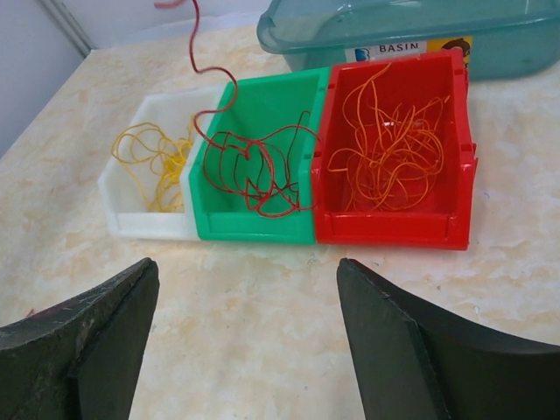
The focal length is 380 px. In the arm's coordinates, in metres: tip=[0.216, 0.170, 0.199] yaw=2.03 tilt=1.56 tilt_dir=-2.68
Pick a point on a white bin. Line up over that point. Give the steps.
White bin: pixel (167, 109)
Where the gripper would land: (338, 387)
Offset right in the picture ~ -0.161 m
Offset up in the picture ~ 0.328 m
Picture right, in the arm's axes = (cos(yaw), sin(yaw)) = (cos(2.03), sin(2.03)) = (-0.443, 0.896)
Picture up, in the arm's axes = (-sin(yaw), cos(yaw)) = (-0.896, -0.443)
Move = offset right * picture right + offset up * picture up = -0.161 * (-0.443, 0.896) + 0.328 * (-0.896, -0.443) = (-0.223, -0.290) m
Goal = tip + move = (0.216, 0.170) + (-0.223, -0.290) = (-0.007, -0.120) m
Length of the move = sqrt((-0.223)**2 + (-0.290)**2) = 0.366 m
Lined up to begin with (within 0.02 m)? 0.366 >= 0.02, so no
